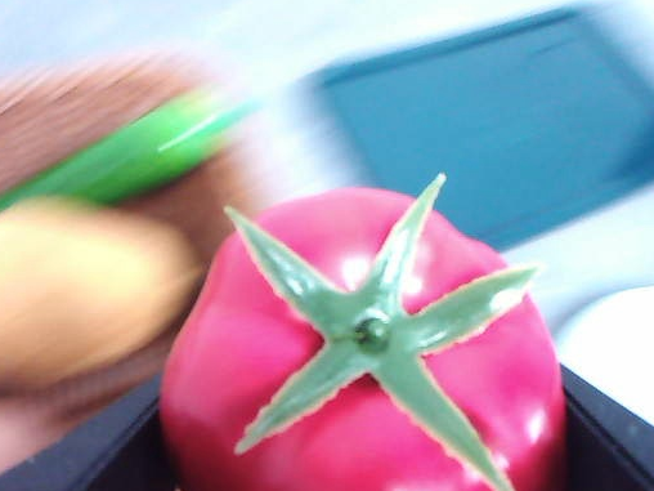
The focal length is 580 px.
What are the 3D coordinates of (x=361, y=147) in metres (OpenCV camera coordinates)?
(0.022, -0.065, 0.383)

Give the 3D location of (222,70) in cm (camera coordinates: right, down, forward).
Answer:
(-7.1, -11.9, 40.1)

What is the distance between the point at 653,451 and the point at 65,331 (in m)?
0.21

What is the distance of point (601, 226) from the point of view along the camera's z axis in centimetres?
37.7

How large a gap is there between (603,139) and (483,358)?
369 mm

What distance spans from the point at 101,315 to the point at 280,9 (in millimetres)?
289

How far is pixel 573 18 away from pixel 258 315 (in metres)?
0.49

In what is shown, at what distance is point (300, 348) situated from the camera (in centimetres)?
10.3

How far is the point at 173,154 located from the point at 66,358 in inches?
3.84

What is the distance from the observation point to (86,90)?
11.57 inches

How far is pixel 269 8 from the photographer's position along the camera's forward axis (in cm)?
44.0

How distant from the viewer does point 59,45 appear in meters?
0.39

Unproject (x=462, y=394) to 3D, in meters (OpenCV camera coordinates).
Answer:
(0.023, 0.026, 0.100)

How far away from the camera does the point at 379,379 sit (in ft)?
0.32

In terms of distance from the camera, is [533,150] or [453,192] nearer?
[453,192]

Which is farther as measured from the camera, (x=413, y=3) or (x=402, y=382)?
(x=413, y=3)

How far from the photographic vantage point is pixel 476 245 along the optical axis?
12.2 centimetres

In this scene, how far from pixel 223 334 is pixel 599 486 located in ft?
0.22

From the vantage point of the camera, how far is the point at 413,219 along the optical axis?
0.363 feet

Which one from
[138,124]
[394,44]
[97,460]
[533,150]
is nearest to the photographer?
[97,460]

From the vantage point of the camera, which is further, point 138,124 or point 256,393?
point 138,124

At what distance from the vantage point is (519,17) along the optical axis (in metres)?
0.48

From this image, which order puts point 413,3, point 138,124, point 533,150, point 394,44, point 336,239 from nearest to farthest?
point 336,239 < point 138,124 < point 533,150 < point 394,44 < point 413,3
